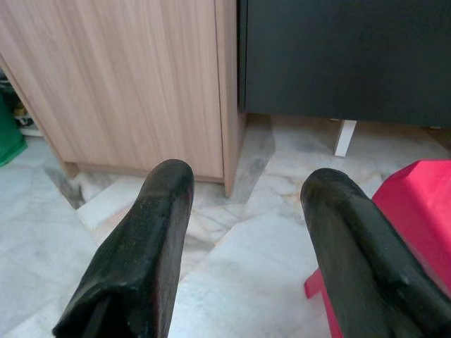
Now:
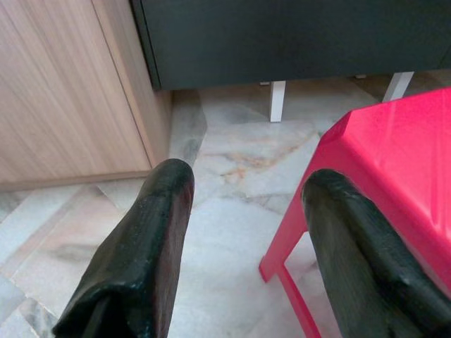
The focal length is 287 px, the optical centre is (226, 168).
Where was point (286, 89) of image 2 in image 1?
[356, 128]
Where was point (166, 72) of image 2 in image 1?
[252, 98]
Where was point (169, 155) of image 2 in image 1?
[237, 169]
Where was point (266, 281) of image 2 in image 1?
[308, 297]
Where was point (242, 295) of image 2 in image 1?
[284, 304]
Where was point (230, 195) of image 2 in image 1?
[286, 214]
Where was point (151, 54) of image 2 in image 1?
[244, 81]
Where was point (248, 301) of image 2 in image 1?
[289, 310]
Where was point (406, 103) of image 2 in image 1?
out of view
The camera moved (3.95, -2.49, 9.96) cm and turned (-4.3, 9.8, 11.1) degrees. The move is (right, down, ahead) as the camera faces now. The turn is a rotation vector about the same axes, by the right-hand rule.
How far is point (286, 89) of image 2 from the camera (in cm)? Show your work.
In image 1: (356, 128)
Lens distortion: small
With the camera's turn undone = (356, 128) rotated by (4.3, -9.8, -11.1) degrees = (291, 90)
Parallax in x = 291 - 286 = 5 px, too small to triangulate
Estimated depth: about 113.6 cm
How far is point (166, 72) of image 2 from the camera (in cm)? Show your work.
In image 1: (252, 98)
Lens distortion: small
With the camera's turn undone = (252, 98) rotated by (4.3, -9.8, -11.1) degrees = (187, 76)
Parallax in x = 187 - 166 = 21 px
Pixels from centre = 187 - 226 = -39 px
Depth = (focal length * move right - pixels from centre * move ahead) / parallax = (287 * 3.95 - (-39) * 9.96) / 21 = (1133.65 - (-388.44)) / 21 = 1522.09 / 21 = 72.5 cm
